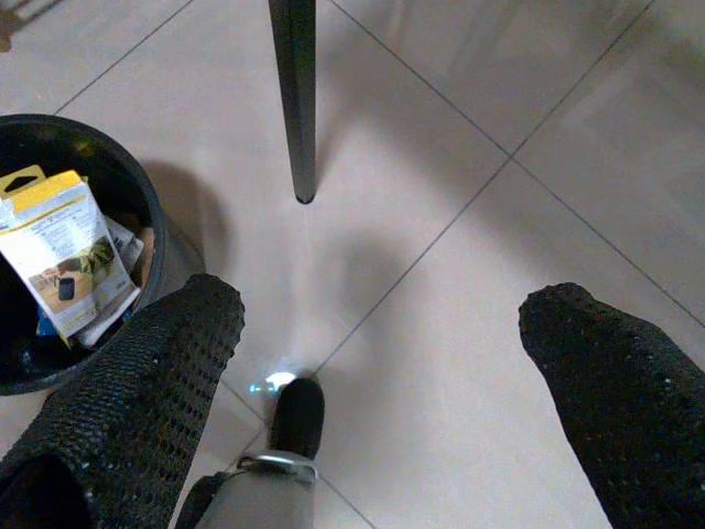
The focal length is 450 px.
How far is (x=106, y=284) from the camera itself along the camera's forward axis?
554 millimetres

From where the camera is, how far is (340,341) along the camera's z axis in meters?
0.642

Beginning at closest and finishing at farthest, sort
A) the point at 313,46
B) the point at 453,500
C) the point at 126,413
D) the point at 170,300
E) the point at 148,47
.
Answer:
1. the point at 126,413
2. the point at 170,300
3. the point at 313,46
4. the point at 453,500
5. the point at 148,47

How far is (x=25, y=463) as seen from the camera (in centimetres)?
5.5

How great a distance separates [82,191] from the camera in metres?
0.493

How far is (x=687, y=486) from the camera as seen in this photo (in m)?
0.064

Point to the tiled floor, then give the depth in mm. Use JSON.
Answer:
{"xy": [442, 142], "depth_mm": 710}

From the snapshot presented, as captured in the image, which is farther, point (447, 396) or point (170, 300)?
point (447, 396)

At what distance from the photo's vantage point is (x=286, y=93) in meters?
0.441

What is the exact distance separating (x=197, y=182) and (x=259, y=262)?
0.158m

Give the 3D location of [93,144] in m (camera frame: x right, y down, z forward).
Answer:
(-0.253, -0.112, 0.432)

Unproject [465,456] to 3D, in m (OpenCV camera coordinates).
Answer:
(0.155, 0.272, 0.614)

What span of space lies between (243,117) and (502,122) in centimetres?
41.9

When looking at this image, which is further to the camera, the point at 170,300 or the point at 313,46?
the point at 313,46

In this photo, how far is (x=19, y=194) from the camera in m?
0.444

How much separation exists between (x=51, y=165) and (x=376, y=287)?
0.425 metres

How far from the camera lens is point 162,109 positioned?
704mm

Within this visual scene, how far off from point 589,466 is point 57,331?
59.3 centimetres
